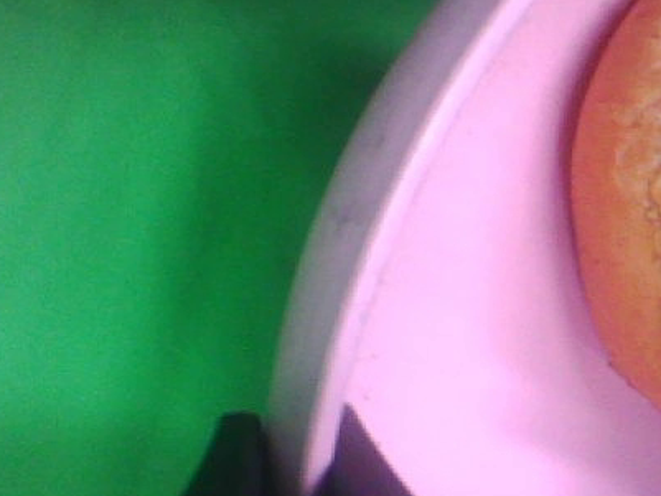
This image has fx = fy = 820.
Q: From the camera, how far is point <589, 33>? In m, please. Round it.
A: Roughly 0.13 metres.
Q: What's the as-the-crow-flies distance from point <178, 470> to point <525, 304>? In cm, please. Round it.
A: Roughly 12 centimetres in a straight line.
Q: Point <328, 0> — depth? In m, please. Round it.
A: It's 0.24 metres away.
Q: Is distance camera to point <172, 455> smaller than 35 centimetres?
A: yes
